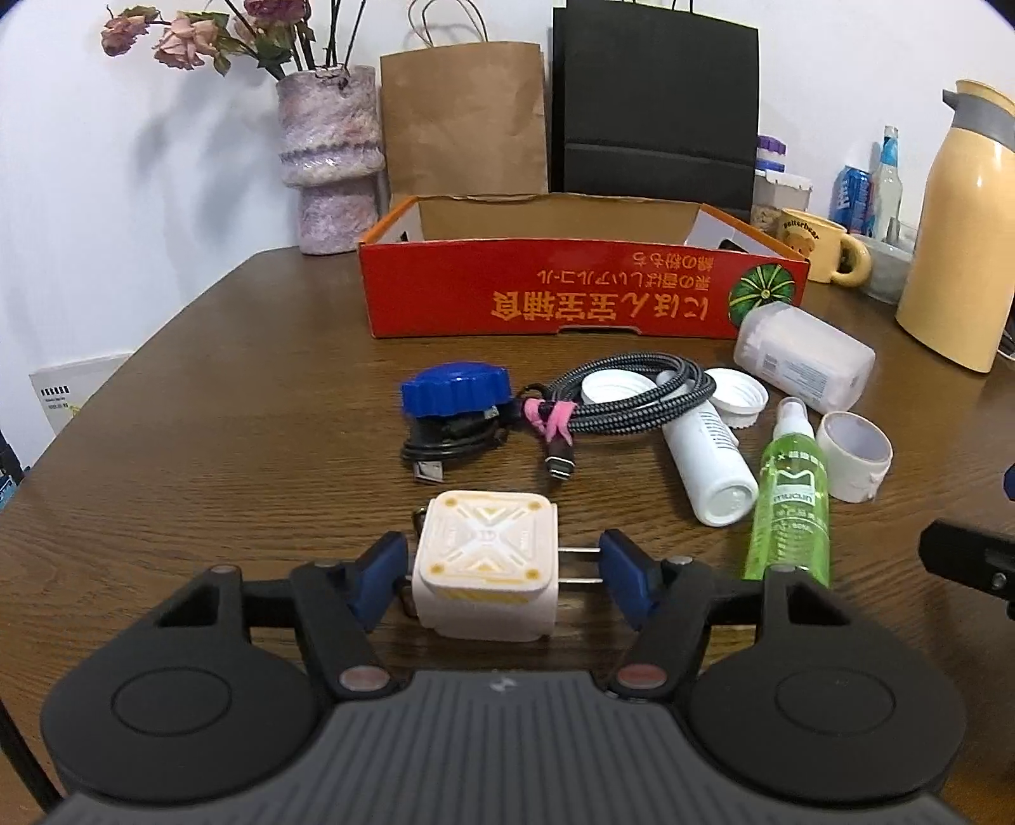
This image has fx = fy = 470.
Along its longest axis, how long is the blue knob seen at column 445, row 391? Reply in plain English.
At full length, the blue knob seen at column 445, row 391 measures close to 5.2 cm.
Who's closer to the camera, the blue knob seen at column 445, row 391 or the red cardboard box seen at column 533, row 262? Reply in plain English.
Of the blue knob seen at column 445, row 391 and the red cardboard box seen at column 533, row 262, the one in front from the camera's view is the blue knob.
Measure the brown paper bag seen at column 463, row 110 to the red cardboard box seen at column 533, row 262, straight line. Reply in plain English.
Between the brown paper bag seen at column 463, row 110 and the red cardboard box seen at column 533, row 262, the distance is 35.5 cm.
